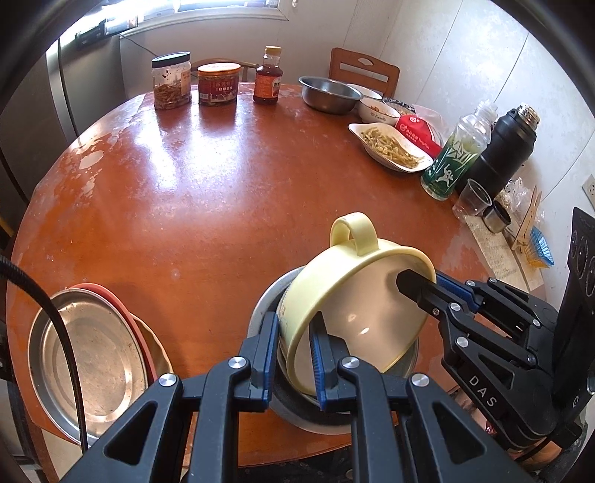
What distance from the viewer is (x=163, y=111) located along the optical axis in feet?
1.265

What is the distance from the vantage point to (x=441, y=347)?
22.7cm

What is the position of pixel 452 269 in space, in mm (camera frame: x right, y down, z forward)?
(244, 15, 295)

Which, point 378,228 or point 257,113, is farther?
point 257,113

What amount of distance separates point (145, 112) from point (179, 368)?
22.26 inches

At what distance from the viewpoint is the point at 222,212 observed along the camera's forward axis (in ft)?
0.871

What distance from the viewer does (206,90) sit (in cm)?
37.9

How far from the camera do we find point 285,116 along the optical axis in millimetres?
428

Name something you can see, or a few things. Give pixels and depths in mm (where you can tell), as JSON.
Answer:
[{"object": "steel bowl", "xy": [260, 308]}, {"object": "black flask", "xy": [502, 149]}, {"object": "green bottle", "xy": [457, 156], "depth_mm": 292}, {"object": "sauce bottle", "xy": [267, 80], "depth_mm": 390}, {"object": "white bowl", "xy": [378, 112]}, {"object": "plastic cup", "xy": [470, 197], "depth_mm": 317}]

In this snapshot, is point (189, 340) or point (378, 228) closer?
point (189, 340)

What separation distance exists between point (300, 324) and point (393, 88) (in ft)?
4.712

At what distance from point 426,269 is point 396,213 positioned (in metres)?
0.223

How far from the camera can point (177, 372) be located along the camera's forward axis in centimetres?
16.9

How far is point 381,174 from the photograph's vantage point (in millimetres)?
375

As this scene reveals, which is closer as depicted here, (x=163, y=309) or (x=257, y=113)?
(x=163, y=309)

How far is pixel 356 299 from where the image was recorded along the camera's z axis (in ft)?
0.524

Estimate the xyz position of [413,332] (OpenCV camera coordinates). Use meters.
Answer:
(0.091, 0.056, 0.152)

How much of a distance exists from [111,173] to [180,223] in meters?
0.196
